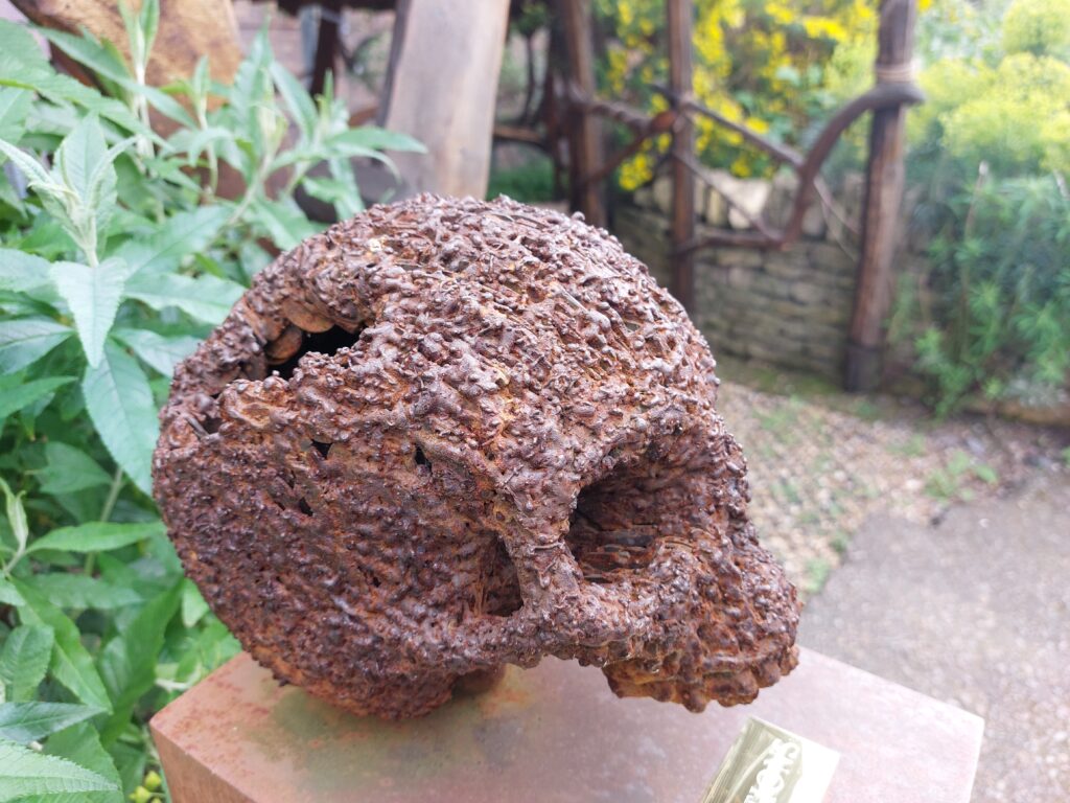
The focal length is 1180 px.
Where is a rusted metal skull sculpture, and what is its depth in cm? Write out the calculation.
Position in the image: (469, 468)
Edge pixels: (175, 376), (790, 586)
Size in pixels = sqrt((790 - 175)^2 + (586 - 376)^2) = 650 px
Actual size: about 28.7 cm
Depth = focal length * actual size / size in pixels = 1180 * 28.7 / 650 = 52.1 cm
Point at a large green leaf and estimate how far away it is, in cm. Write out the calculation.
Position in the image: (135, 660)
Edge pixels: (102, 741), (176, 584)
Size in pixels = sqrt((176 - 102)^2 + (741 - 584)^2) = 174 px
Actual size: about 9.7 cm
Depth = focal length * actual size / size in pixels = 1180 * 9.7 / 174 = 65.8 cm
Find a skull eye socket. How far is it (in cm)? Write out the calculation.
Position in the image: (615, 525)
Edge pixels: (596, 581), (635, 462)
Size in pixels = sqrt((635 - 596)^2 + (581 - 462)^2) = 125 px
Actual size: about 5.8 cm
Depth = focal length * actual size / size in pixels = 1180 * 5.8 / 125 = 54.8 cm
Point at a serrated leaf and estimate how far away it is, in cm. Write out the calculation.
Position in the image: (123, 412)
Edge pixels: (105, 344), (145, 492)
Size in pixels = sqrt((145 - 105)^2 + (492 - 344)^2) = 153 px
Actual size: about 8.2 cm
Depth = focal length * actual size / size in pixels = 1180 * 8.2 / 153 = 63.2 cm
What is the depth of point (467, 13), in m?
0.950
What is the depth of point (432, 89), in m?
0.939
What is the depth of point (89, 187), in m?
0.607
